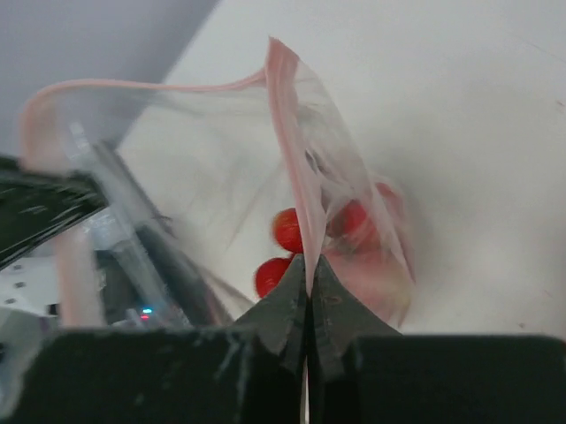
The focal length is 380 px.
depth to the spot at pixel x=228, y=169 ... 510 millimeters
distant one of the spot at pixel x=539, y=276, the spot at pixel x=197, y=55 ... The spot at pixel x=197, y=55
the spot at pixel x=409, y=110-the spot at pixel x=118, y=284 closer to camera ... The spot at pixel x=409, y=110
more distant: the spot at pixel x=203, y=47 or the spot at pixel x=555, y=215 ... The spot at pixel x=203, y=47
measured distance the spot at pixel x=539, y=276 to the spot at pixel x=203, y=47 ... 526 millimeters
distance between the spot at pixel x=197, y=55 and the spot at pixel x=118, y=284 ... 350 millimeters
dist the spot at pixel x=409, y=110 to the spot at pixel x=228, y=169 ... 240 millimeters
